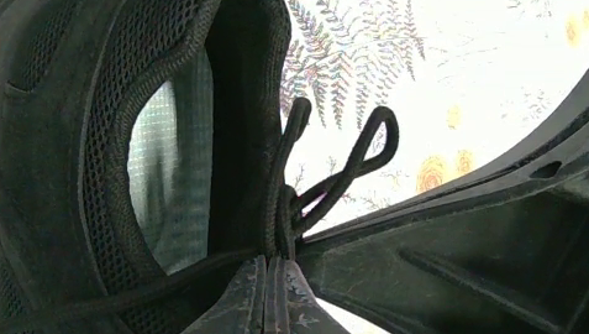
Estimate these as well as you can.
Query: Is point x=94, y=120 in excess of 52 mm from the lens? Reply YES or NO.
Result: YES
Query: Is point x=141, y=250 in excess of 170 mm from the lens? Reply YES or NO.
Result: NO
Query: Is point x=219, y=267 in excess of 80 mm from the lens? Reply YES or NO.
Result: YES
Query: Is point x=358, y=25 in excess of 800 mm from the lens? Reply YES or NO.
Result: NO
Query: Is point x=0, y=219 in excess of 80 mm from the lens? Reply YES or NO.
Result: YES
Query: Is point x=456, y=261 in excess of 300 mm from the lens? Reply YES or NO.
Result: NO
